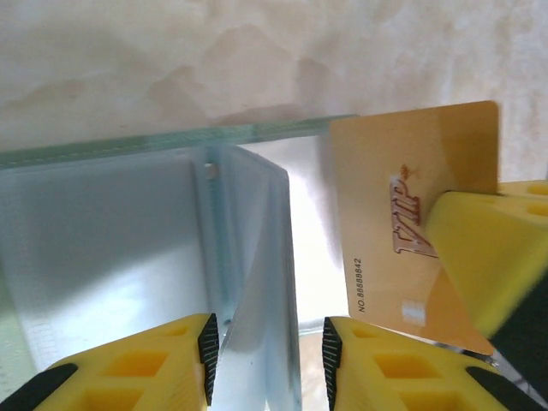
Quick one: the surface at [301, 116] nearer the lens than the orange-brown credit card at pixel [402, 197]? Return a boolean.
False
